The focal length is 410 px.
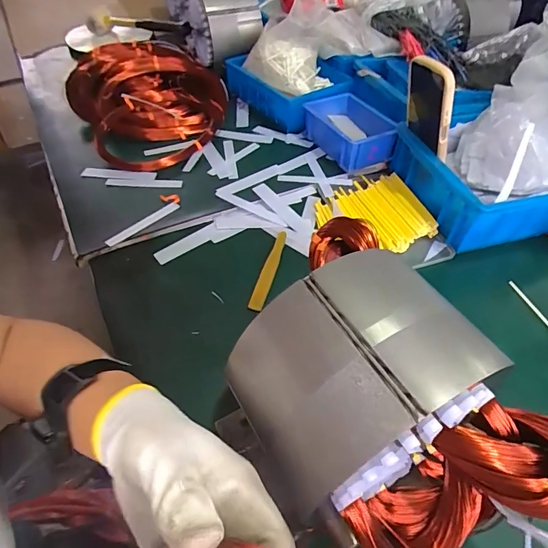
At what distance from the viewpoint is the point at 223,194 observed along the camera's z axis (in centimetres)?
57.7

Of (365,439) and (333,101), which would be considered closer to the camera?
(365,439)

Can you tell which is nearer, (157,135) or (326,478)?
(326,478)

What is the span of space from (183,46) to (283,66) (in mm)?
307

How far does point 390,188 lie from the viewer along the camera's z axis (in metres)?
0.596

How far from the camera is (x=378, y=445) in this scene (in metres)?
0.191

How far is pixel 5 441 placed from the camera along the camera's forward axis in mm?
291

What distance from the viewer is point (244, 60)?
75.1cm

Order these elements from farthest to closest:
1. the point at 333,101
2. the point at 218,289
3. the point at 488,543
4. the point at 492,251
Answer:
the point at 333,101 > the point at 492,251 > the point at 218,289 > the point at 488,543

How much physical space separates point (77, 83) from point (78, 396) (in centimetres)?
65.9

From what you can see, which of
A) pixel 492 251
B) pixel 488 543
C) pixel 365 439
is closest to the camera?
pixel 365 439

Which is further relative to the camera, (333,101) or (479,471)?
(333,101)

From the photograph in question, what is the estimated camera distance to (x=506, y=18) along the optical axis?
873mm

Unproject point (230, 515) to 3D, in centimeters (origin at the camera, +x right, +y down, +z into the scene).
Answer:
(-2.1, 11.4, 19.3)

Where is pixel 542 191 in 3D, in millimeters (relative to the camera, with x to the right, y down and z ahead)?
(317, -97, 480)

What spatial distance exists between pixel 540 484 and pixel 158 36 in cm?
101.9

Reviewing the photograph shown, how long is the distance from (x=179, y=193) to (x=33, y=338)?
29.7 centimetres

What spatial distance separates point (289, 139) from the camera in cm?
69.3

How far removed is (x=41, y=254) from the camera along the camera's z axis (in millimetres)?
1789

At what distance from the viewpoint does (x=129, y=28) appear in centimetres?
93.3

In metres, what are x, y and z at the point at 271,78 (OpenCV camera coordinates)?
(-0.004, -0.338, 0.704)

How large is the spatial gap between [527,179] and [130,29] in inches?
34.94

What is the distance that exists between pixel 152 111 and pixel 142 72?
0.330 ft
